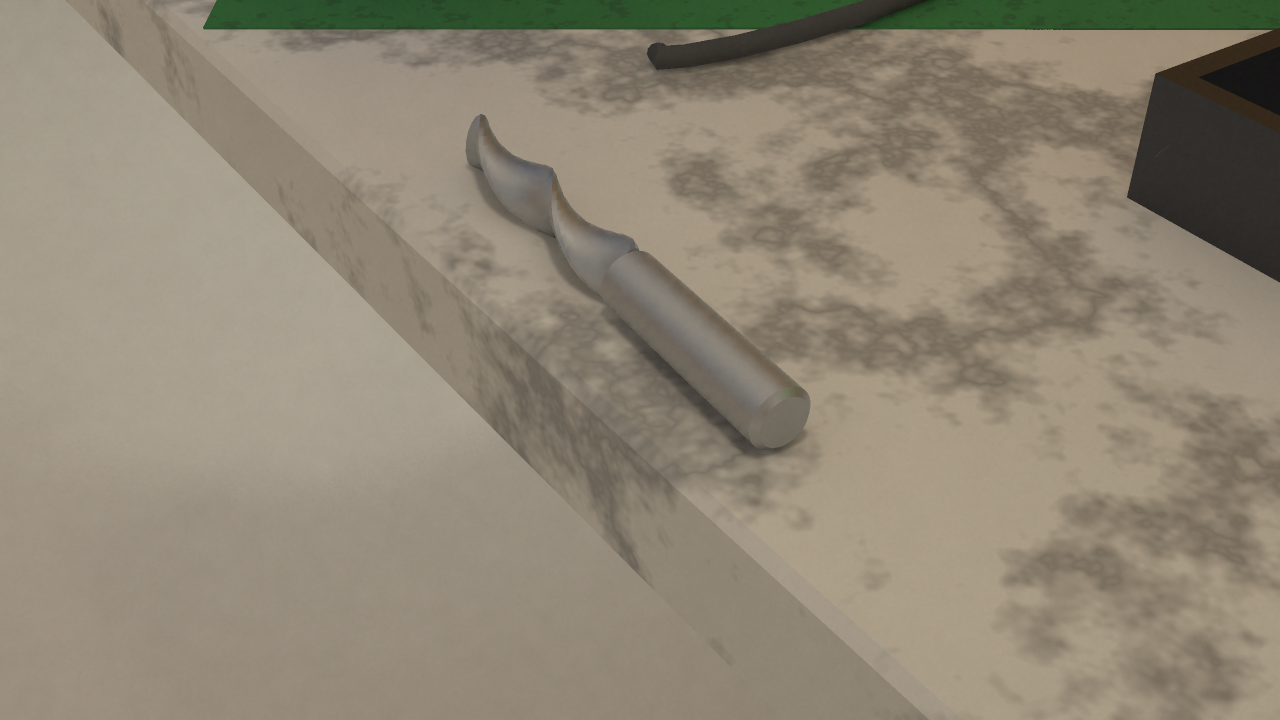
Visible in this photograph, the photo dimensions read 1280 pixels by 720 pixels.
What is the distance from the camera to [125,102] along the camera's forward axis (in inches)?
69.87

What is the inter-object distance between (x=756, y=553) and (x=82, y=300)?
135.7cm

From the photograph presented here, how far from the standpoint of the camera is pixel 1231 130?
26.4cm

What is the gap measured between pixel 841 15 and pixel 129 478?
103.3 centimetres

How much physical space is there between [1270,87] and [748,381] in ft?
0.436

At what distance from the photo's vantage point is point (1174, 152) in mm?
276

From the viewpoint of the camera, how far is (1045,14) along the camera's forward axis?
35.4cm

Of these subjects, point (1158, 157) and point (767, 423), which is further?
point (1158, 157)

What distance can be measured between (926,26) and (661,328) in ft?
0.473

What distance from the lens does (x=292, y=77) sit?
1.072 feet

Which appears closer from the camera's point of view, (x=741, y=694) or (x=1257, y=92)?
(x=1257, y=92)

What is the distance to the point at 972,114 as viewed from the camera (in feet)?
1.035

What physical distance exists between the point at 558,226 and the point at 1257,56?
0.133 m

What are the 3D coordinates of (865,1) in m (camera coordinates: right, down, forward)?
(0.051, -0.082, 0.347)

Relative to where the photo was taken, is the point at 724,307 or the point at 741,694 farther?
the point at 741,694

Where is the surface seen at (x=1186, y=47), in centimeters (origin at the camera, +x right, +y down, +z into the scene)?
(12.3, -7.0, 34.2)

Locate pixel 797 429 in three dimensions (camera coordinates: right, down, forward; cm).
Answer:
(2.4, 1.0, 22.8)

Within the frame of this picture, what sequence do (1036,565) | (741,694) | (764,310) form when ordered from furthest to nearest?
(741,694) → (764,310) → (1036,565)

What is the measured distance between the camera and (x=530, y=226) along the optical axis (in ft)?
0.911

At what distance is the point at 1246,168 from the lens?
264 mm

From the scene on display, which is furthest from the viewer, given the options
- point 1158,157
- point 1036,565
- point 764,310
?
point 1158,157

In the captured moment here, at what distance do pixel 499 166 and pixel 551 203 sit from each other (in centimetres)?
2.0

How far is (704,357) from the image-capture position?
0.232m
